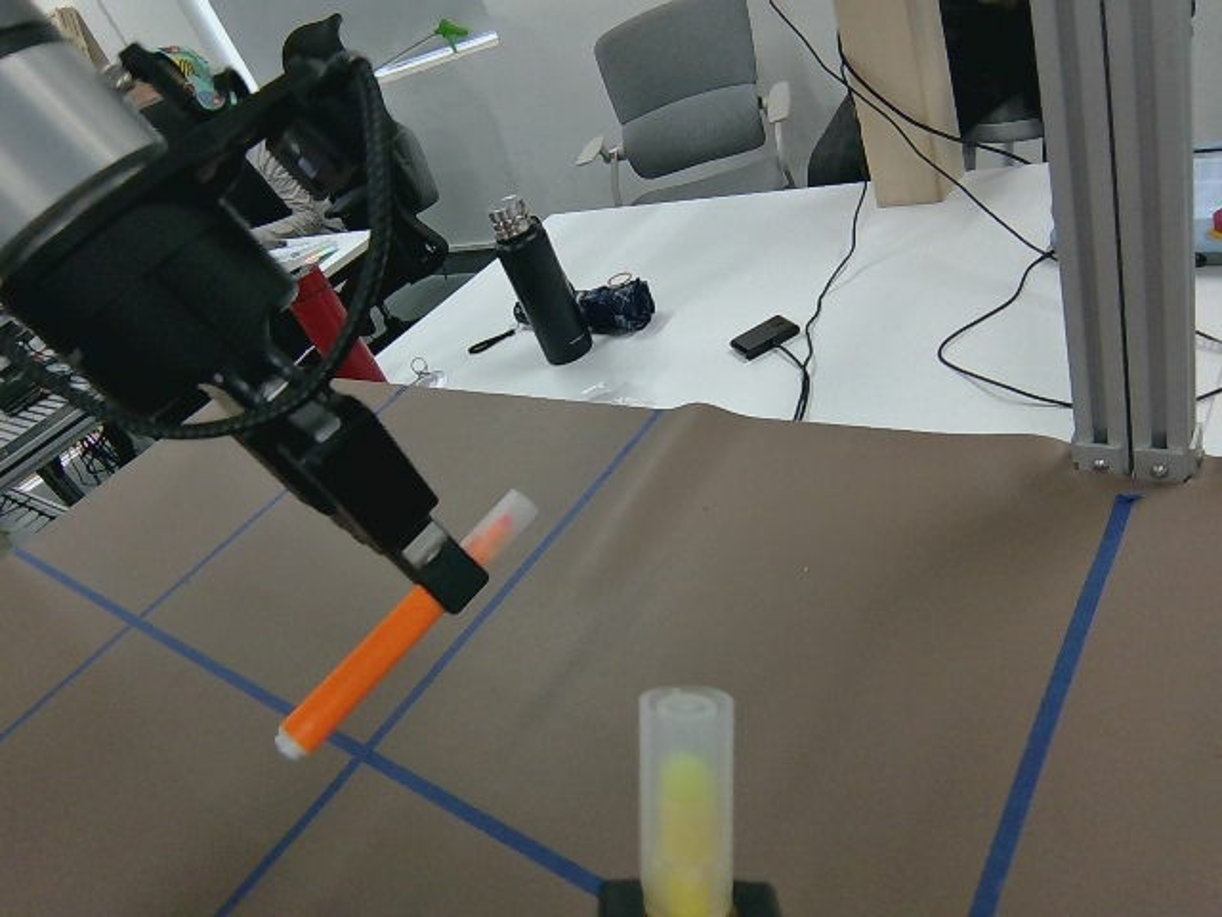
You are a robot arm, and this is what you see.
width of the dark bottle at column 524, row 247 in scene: 6.6 cm
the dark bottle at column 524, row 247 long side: 22.6 cm
